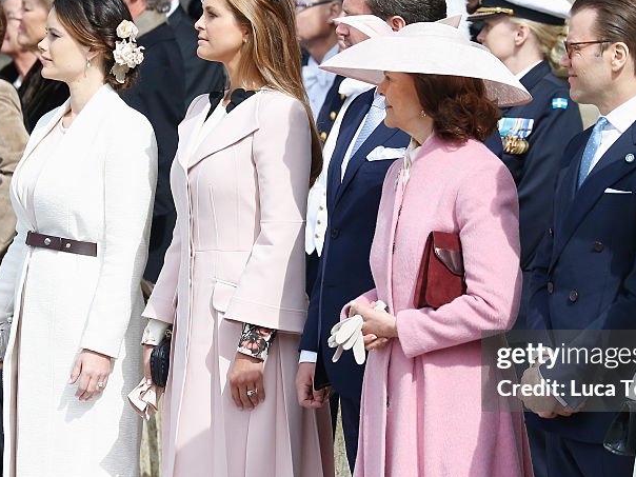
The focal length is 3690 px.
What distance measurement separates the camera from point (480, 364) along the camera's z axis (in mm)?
9330

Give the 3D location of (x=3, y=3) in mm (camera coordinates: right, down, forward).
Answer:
(-1371, -1024, 16136)

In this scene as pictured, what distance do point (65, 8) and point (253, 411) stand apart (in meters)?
1.56

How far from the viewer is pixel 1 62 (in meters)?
19.1

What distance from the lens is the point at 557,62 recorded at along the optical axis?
11898mm

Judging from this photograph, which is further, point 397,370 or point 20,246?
point 20,246

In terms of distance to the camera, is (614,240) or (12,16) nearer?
(614,240)

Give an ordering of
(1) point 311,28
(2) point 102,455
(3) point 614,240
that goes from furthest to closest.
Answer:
(1) point 311,28 > (2) point 102,455 > (3) point 614,240

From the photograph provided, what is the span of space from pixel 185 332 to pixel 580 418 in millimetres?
1634

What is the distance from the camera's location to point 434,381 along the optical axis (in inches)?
365

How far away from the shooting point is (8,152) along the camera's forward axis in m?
12.7

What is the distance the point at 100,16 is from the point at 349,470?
5.12 ft

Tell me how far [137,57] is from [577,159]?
2.01 metres

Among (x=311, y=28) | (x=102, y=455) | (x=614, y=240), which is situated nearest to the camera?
(x=614, y=240)

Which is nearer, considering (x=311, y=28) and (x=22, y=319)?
(x=22, y=319)

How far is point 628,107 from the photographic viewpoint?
371 inches

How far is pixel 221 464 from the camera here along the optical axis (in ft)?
33.6

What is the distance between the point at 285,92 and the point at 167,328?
799 mm

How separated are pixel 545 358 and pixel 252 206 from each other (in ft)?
4.96

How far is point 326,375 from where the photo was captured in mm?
10086

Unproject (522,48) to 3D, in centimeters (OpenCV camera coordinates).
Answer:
(66, -61, 1184)

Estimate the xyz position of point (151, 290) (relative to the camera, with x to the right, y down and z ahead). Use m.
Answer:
(-0.54, 0.17, 11.97)

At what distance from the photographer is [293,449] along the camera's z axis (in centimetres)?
1031
